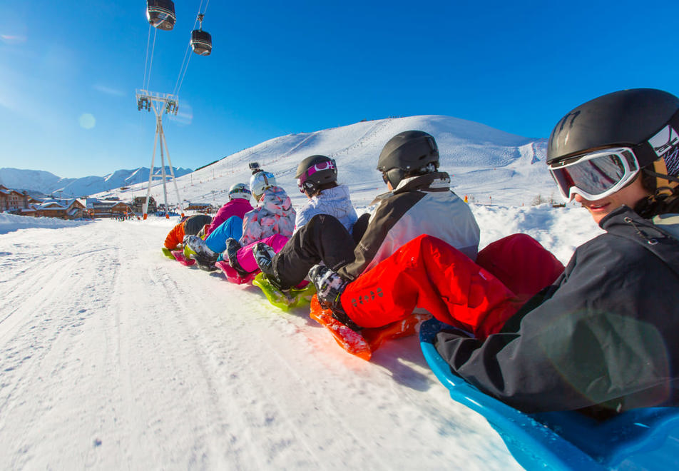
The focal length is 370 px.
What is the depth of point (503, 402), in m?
0.83
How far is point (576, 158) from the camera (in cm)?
87.6
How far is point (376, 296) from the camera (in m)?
1.10
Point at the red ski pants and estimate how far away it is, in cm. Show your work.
Location: (451, 283)
Edge pixels: (340, 298), (563, 268)
Span in the image = √((563 - 340)² + (298 - 268)²) = 225 px
Real span ≈ 64.5 cm
Distance = focal length × real span / span in the image = 370 × 64.5 / 225 = 106.1 cm
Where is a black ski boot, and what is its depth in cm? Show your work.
Location: (331, 292)
Edge pixels: (316, 265), (356, 331)
Span in the image = √((356 - 316)² + (331 - 265)²) = 77 px
Real span ≈ 27.3 cm
Distance = focal length × real span / span in the image = 370 × 27.3 / 77 = 131.2 cm
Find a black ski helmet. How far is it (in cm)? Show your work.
Location: (408, 155)
Edge pixels: (379, 170), (436, 142)
Span in the image = √((436 - 379)² + (170 - 142)²) = 64 px
Real span ≈ 23.4 cm
Distance = focal length × real span / span in the image = 370 × 23.4 / 64 = 135.3 cm
